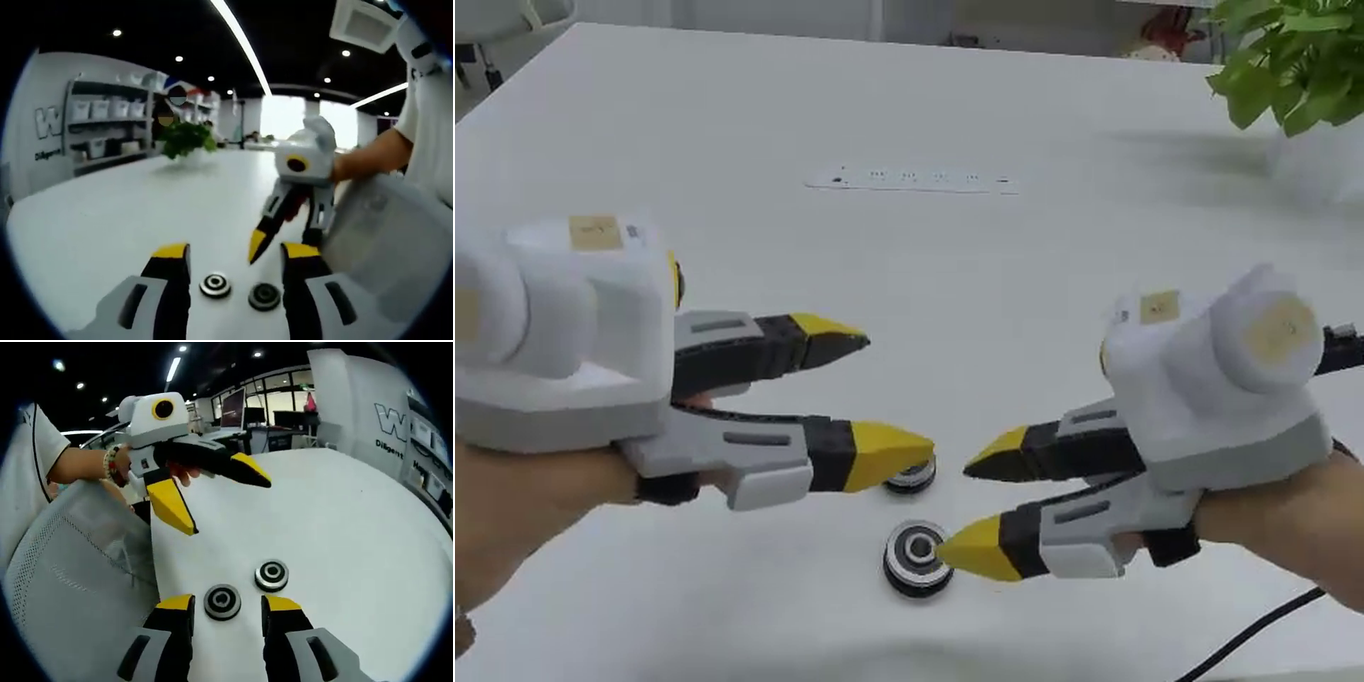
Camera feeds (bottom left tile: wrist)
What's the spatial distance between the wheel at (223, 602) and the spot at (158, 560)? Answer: 13.0 cm
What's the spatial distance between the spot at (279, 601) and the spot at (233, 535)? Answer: 16.1 cm
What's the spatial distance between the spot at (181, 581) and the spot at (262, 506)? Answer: 20.6 cm
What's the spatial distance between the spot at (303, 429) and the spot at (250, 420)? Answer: 88.6 cm
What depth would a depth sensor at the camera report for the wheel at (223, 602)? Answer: 14.4 cm
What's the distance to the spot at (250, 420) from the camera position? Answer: 207.7 cm
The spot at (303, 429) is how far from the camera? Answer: 180.6 cm
